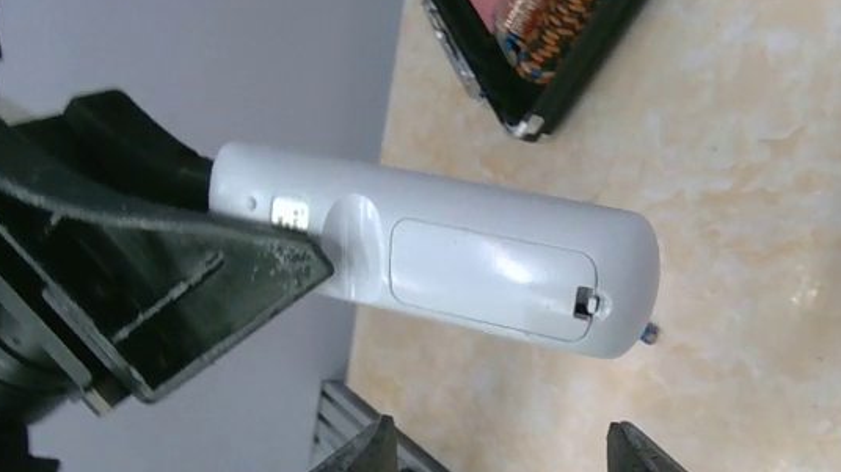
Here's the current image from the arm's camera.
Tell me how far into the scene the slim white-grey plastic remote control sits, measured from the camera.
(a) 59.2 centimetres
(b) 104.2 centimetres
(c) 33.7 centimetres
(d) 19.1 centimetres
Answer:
(d)
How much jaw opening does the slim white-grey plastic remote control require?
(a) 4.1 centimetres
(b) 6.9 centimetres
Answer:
(a)
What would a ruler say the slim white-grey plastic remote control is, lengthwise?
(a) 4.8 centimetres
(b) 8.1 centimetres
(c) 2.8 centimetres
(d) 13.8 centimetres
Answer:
(d)
